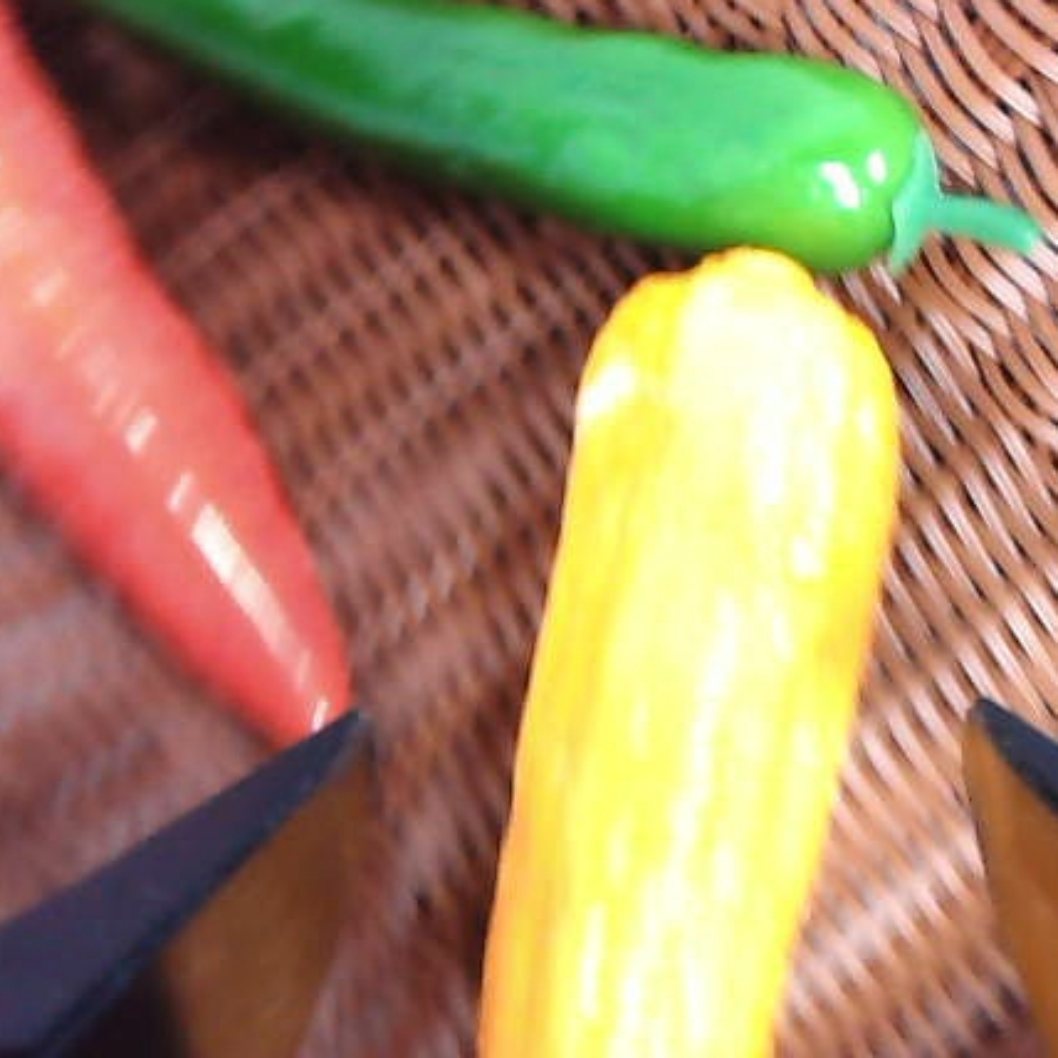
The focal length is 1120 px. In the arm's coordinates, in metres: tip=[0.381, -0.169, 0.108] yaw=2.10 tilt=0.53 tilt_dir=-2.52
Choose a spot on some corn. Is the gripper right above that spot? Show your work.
Corn: pixel (705, 663)
Where the gripper would land: (690, 725)
Error right in the image ≈ 0.002 m
Error up in the image ≈ 0.008 m
Image right, in the arm's axes = (cos(yaw), sin(yaw)) = (cos(2.10), sin(2.10)) = (-0.505, 0.863)
Image up, in the arm's axes = (-sin(yaw), cos(yaw)) = (-0.863, -0.505)
Move = error right × image right + error up × image up = 0.002 × (-0.505, 0.863) + 0.008 × (-0.863, -0.505) = (-0.008, -0.002) m
New position = tip + move = (0.381, -0.169) + (-0.008, -0.002) = (0.373, -0.171) m
Length of the move = √((-0.008)² + (-0.002)²) = 0.008 m
Lined up (within 0.02 m)? 0.008 < 0.02, so yes
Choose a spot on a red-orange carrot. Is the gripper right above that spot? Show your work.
Red-orange carrot: pixel (87, 369)
Where the gripper would land: (690, 725)
Error right in the image ≈ -0.088 m
Error up in the image ≈ 0.050 m
Image right, in the arm's axes = (cos(yaw), sin(yaw)) = (cos(2.10), sin(2.10)) = (-0.505, 0.863)
Image up, in the arm's axes = (-sin(yaw), cos(yaw)) = (-0.863, -0.505)
Move = error right × image right + error up × image up = -0.088 × (-0.505, 0.863) + 0.050 × (-0.863, -0.505) = (0.001, -0.101) m
New position = tip + move = (0.381, -0.169) + (0.001, -0.101) = (0.382, -0.270) m
Length of the move = √(0.001² + (-0.101)²) = 0.101 m
Lined up (within 0.02 m)? 0.101 ≥ 0.02, so no
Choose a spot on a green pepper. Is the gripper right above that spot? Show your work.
Green pepper: pixel (557, 105)
Where the gripper would land: (690, 725)
Error right in the image ≈ -0.021 m
Error up in the image ≈ 0.093 m
Image right, in the arm's axes = (cos(yaw), sin(yaw)) = (cos(2.10), sin(2.10)) = (-0.505, 0.863)
Image up, in the arm's axes = (-sin(yaw), cos(yaw)) = (-0.863, -0.505)
Move = error right × image right + error up × image up = -0.021 × (-0.505, 0.863) + 0.093 × (-0.863, -0.505) = (-0.070, -0.065) m
New position = tip + move = (0.381, -0.169) + (-0.070, -0.065) = (0.311, -0.234) m
Length of the move = √((-0.070)² + (-0.065)²) = 0.096 m
Lined up (within 0.02 m)? 0.096 ≥ 0.02, so no
